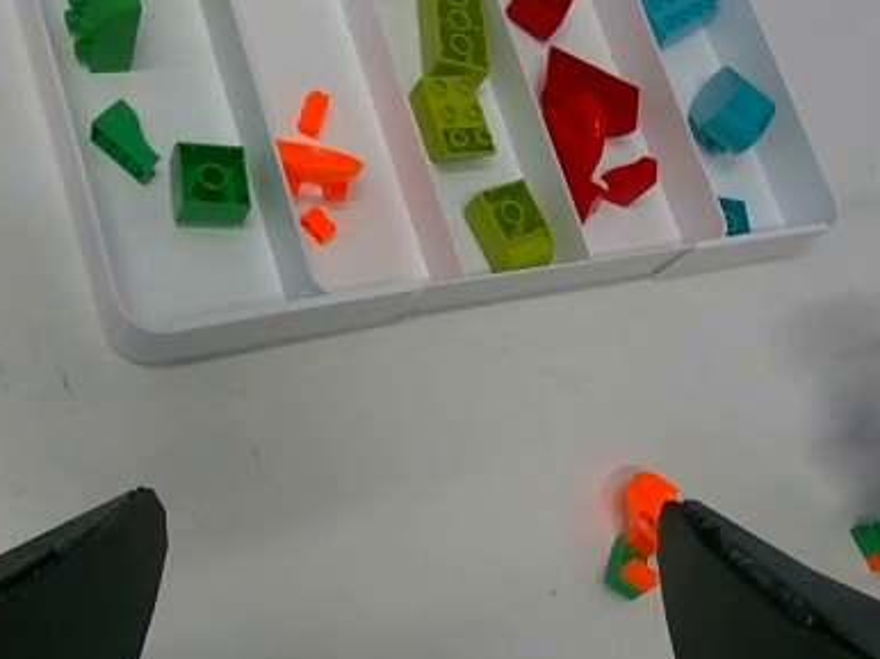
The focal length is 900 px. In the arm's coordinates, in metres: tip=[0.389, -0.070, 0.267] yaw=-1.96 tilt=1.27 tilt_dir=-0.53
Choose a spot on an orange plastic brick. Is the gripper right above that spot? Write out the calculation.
Orange plastic brick: pixel (318, 103)
Going straight down, the gripper lands at: (177, 644)
Offset right in the picture ≈ 0.036 m
Offset up in the picture ≈ 0.272 m
Picture right, in the arm's axes = (cos(yaw), sin(yaw)) = (cos(-1.96), sin(-1.96)) = (-0.379, -0.925)
Picture up, in the arm's axes = (-sin(yaw), cos(yaw)) = (0.925, -0.379)
Move = offset right × picture right + offset up × picture up = 0.036 × (-0.379, -0.925) + 0.272 × (0.925, -0.379) = (0.238, -0.136) m
New position = tip + move = (0.389, -0.070) + (0.238, -0.136) = (0.627, -0.206) m
Length of the move = √(0.238² + (-0.136)²) = 0.274 m
Lined up (within 0.02 m)? 0.274 ≥ 0.02, so no
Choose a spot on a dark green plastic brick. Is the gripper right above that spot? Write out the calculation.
Dark green plastic brick: pixel (210, 183)
Going straight down, the gripper lands at: (177, 644)
Offset right in the picture ≈ -0.012 m, ignoring height (the point only appears right of the landing spot because of the viewpoint)
Offset up in the picture ≈ 0.209 m
Picture right, in the arm's axes = (cos(yaw), sin(yaw)) = (cos(-1.96), sin(-1.96)) = (-0.379, -0.925)
Picture up, in the arm's axes = (-sin(yaw), cos(yaw)) = (0.925, -0.379)
Move = offset right × picture right + offset up × picture up = -0.012 × (-0.379, -0.925) + 0.209 × (0.925, -0.379) = (0.198, -0.068) m
New position = tip + move = (0.389, -0.070) + (0.198, -0.068) = (0.587, -0.138) m
Length of the move = √(0.198² + (-0.068)²) = 0.209 m
Lined up (within 0.02 m)? 0.209 ≥ 0.02, so no
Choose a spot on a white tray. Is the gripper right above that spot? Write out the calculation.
White tray: pixel (272, 12)
Going straight down, the gripper lands at: (177, 644)
Offset right in the picture ≈ 0.008 m
Offset up in the picture ≈ 0.324 m
Picture right, in the arm's axes = (cos(yaw), sin(yaw)) = (cos(-1.96), sin(-1.96)) = (-0.379, -0.925)
Picture up, in the arm's axes = (-sin(yaw), cos(yaw)) = (0.925, -0.379)
Move = offset right × picture right + offset up × picture up = 0.008 × (-0.379, -0.925) + 0.324 × (0.925, -0.379) = (0.297, -0.130) m
New position = tip + move = (0.389, -0.070) + (0.297, -0.130) = (0.686, -0.200) m
Length of the move = √(0.297² + (-0.130)²) = 0.324 m
Lined up (within 0.02 m)? 0.324 ≥ 0.02, so no
